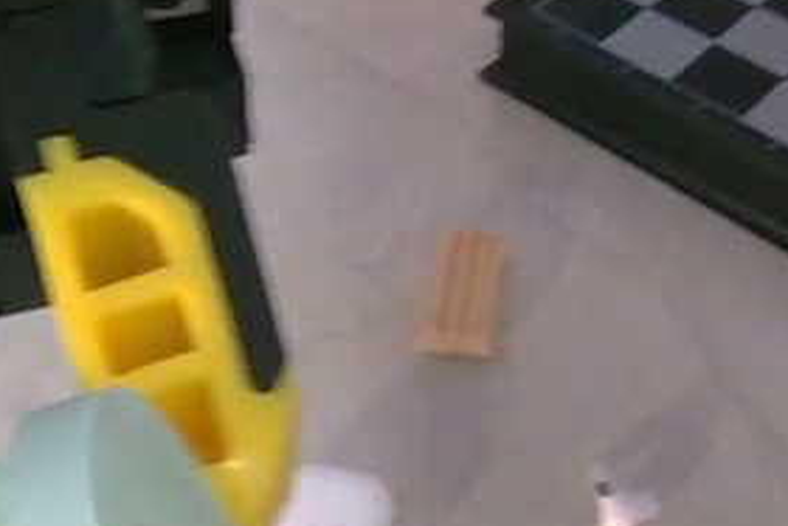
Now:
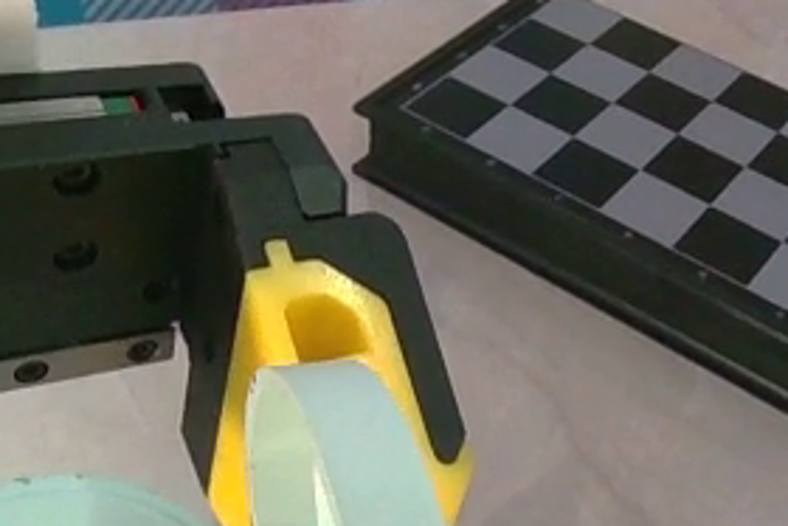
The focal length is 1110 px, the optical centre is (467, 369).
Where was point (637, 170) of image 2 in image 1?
[782, 78]
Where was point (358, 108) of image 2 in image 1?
[489, 10]
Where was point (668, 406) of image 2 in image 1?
out of view
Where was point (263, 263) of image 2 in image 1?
moved
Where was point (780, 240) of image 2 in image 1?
out of view
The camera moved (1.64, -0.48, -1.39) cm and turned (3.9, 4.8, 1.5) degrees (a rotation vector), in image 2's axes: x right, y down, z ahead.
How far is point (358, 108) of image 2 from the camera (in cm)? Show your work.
Match in image 1: (489, 10)
Lens distortion: small
Corrected for the turn = (489, 10) rotated by (-3.9, -4.8, -1.5) degrees = (388, 92)
Disparity in x = 388 - 358 = 30 px
Pixels from centre = 388 - 467 = -79 px
Depth = (focal length * move right - pixels from centre * move ahead) / disparity = (1110 * 1.64 - (-79) * (-1.39)) / 30 = (1820.4 - 109.81) / 30 = 1710.59 / 30 = 57.0 cm
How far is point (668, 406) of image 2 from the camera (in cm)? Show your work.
Match in image 1: out of view, so can't triangulate
Depth by eye: about 50.6 cm
